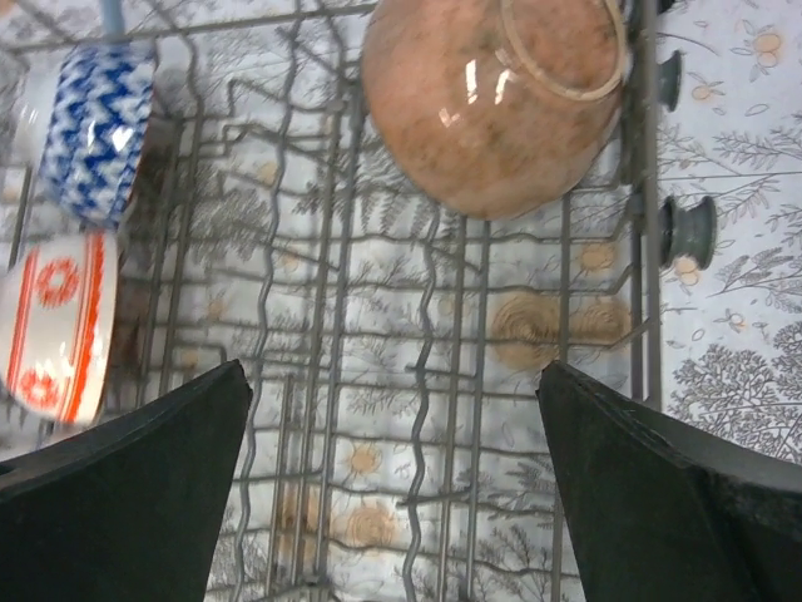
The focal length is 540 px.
Q: Express, in the camera's frame, the shift needed to bring the pinkish-brown glazed bowl at pixel x=491, y=94 to the location of the red-and-white bowl at pixel x=53, y=326: left/right, up/down, forward/back. Give it in cm. Positive means right and down and forward. Format: JSON
A: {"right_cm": -20.6, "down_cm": 9.3, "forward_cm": 5.2}
Q: Hey, if I nudge the gripper 10 cm forward, are the fingertips going to end up short of the blue-zigzag bowl at pixel x=98, y=126? Format: JSON
A: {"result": true}
Q: For the red-and-white bowl at pixel x=53, y=326 to reach the blue-zigzag bowl at pixel x=98, y=126, which vertical direction in the image does it need to move? Format: JSON
A: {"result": "up"}
Q: Determine whether the blue-zigzag bowl at pixel x=98, y=126 must be displaced right or left in the image frame to align with the gripper. Format: JSON
A: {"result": "right"}
